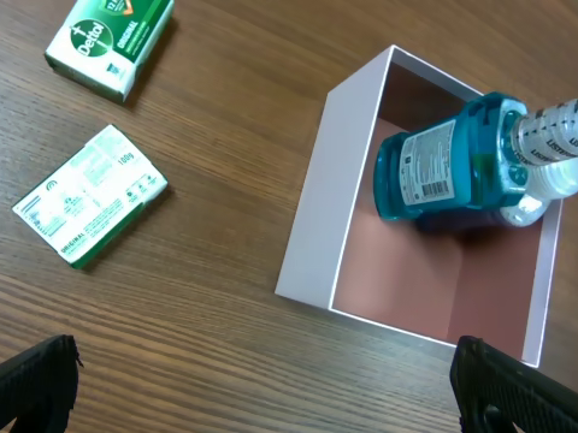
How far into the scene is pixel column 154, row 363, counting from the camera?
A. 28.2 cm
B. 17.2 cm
A. 28.2 cm
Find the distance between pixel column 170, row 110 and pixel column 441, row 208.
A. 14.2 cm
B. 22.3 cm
B. 22.3 cm
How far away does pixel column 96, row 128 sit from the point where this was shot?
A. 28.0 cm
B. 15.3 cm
A. 28.0 cm
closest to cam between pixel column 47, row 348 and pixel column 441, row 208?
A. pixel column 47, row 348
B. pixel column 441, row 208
A. pixel column 47, row 348
